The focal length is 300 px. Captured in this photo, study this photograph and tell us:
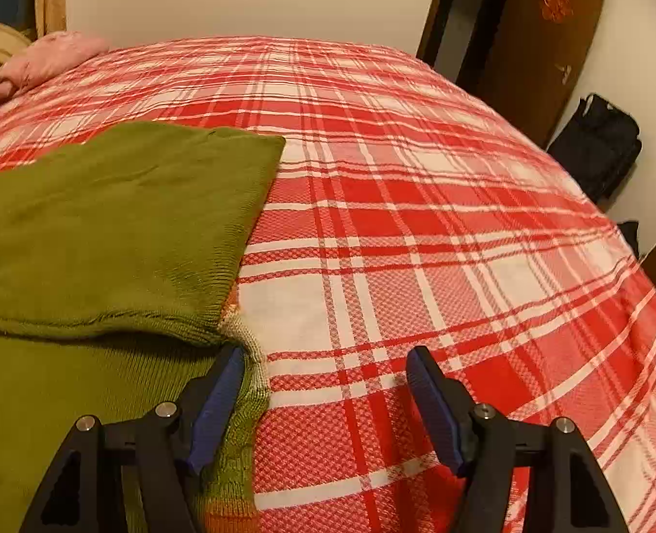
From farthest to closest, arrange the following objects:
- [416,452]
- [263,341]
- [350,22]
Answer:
[350,22] > [263,341] > [416,452]

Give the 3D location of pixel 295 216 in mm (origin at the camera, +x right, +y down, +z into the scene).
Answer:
(-21, -32, 187)

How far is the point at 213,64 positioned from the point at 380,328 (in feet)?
1.978

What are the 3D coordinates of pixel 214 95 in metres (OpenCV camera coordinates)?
(-0.144, -0.218, 0.315)

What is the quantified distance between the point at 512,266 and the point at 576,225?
0.177 metres

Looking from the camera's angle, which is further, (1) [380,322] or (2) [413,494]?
(1) [380,322]

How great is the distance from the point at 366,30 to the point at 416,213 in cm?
210.7

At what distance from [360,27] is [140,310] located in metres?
2.223

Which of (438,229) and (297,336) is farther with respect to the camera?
(438,229)

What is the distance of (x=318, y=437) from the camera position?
0.335 feet

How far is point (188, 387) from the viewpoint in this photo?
7.7cm

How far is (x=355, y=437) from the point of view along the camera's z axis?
0.104 metres

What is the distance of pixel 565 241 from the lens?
0.226m

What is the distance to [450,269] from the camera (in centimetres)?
17.8

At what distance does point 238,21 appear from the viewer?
132.0 cm

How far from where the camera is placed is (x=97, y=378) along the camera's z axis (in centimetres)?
9.3

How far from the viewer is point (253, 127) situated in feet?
0.881

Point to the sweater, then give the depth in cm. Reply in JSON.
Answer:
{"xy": [93, 224], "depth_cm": 14.3}
